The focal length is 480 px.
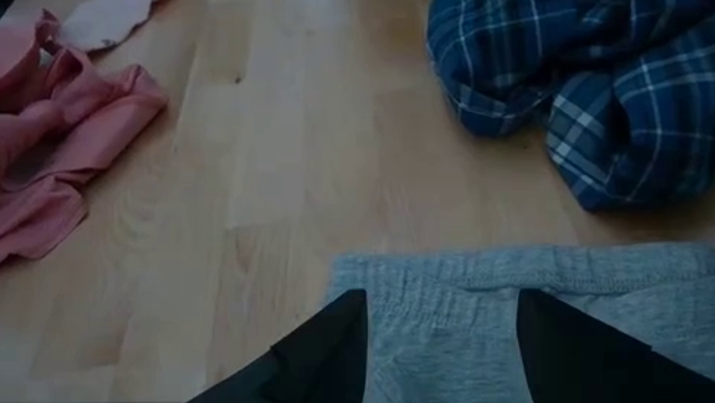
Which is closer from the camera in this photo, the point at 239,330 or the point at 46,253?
the point at 239,330

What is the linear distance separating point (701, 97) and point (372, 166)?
156mm

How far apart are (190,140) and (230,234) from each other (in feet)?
0.28

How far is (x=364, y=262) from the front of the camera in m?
0.23

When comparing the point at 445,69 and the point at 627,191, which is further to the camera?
the point at 445,69

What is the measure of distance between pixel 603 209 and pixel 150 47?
1.135 ft

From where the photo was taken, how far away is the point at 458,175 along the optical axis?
0.25 metres

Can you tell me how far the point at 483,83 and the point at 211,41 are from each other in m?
0.23

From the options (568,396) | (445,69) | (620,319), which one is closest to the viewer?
(568,396)

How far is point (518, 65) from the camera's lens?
239 millimetres

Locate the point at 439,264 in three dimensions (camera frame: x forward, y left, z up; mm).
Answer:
(218, -38, -29)

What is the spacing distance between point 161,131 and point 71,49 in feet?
0.23

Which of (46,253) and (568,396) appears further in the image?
(46,253)

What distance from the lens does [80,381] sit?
216 millimetres

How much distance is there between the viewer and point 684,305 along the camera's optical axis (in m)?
0.18

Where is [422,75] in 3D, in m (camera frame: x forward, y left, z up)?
(0.312, -0.043, 0.081)

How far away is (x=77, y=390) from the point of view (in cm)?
21.3

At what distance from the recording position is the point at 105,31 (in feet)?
1.32

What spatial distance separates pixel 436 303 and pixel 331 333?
0.436 ft

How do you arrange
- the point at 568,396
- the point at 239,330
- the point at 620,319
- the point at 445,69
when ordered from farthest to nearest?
the point at 445,69 → the point at 239,330 → the point at 620,319 → the point at 568,396

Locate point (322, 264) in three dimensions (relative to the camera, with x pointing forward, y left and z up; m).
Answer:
(0.232, 0.016, -0.030)

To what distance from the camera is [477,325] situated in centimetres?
19.7

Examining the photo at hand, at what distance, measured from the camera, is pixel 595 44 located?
225 mm
